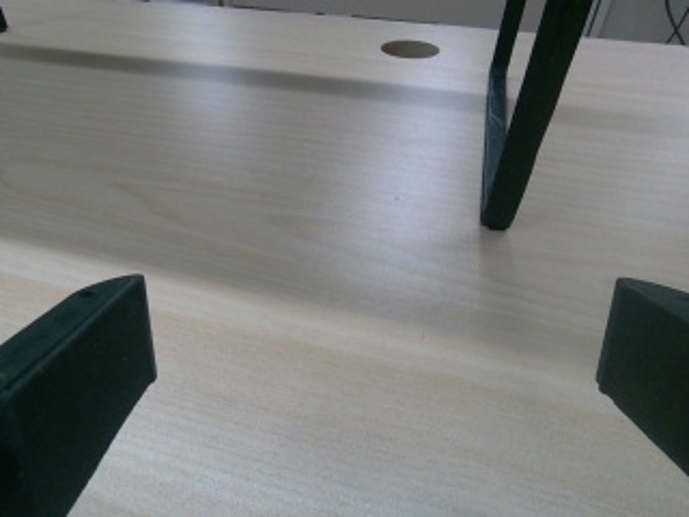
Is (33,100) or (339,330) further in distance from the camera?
(33,100)

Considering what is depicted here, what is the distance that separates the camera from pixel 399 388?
20.2 cm

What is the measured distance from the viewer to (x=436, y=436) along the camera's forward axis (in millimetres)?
186

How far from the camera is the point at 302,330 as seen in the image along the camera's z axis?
0.737ft

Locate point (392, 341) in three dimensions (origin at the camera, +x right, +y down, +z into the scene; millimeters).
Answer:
(23, 39, 222)

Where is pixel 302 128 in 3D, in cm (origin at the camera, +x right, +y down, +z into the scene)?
(-3.4, -10.7, 38.2)

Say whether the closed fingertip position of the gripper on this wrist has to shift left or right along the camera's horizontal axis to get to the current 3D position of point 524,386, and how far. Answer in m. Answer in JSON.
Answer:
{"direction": "right", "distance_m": 0.072}

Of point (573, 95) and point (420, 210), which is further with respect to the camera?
point (573, 95)

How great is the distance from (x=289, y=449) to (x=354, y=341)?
0.06 metres

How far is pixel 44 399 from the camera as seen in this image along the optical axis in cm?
6.1

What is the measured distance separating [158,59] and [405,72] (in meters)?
0.26

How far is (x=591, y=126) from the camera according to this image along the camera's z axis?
0.40 meters

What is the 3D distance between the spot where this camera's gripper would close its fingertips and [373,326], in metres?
0.12

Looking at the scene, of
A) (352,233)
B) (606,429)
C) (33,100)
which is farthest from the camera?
(33,100)

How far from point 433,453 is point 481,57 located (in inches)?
18.30

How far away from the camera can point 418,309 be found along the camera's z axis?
237 mm

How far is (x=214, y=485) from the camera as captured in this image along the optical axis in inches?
6.65

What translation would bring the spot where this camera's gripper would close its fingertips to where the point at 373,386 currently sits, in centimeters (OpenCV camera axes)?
(0.7, 4.9, 9.0)

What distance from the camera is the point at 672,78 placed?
48.3 cm

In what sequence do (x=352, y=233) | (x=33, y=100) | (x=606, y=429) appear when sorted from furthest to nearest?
(x=33, y=100)
(x=352, y=233)
(x=606, y=429)

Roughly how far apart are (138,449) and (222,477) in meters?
0.04

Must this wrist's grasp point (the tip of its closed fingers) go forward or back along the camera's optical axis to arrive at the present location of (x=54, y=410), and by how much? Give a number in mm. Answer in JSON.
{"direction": "back", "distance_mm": 49}

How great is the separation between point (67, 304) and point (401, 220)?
231 millimetres

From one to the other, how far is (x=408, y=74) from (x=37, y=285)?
0.38 metres

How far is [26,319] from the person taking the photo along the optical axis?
22.3cm

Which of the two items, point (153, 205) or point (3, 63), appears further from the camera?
point (3, 63)

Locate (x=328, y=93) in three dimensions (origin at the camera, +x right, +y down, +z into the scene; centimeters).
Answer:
(-1.5, -15.3, 43.5)
